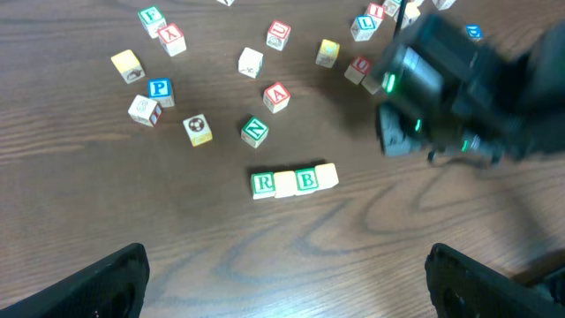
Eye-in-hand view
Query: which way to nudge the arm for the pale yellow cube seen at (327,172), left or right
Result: Right!
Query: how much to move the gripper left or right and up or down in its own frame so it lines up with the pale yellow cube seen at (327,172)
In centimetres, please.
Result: Move the gripper 6.0cm right and 12.6cm down.
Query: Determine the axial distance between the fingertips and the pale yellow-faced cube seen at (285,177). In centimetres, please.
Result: I'd say 27.3cm.
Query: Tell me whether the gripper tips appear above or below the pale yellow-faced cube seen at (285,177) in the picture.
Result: In the picture, the gripper tips are below the pale yellow-faced cube seen at (285,177).
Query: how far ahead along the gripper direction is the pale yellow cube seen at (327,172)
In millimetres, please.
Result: Approximately 290mm.
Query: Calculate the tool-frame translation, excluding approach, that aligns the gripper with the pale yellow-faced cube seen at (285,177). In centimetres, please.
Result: Go 0.1cm right and 12.5cm down.
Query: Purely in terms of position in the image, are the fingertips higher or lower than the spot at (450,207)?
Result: In the image, the fingertips appear lower than the spot at (450,207).
